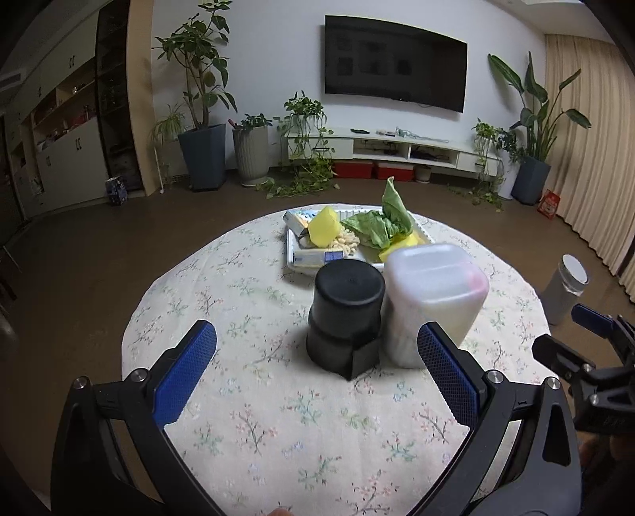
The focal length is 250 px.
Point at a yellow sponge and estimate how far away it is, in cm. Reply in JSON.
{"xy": [325, 228], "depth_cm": 41.0}
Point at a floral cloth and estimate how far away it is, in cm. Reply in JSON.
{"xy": [270, 430], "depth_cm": 20.2}
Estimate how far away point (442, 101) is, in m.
1.72
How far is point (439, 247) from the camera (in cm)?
25.3
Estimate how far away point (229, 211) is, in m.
1.61
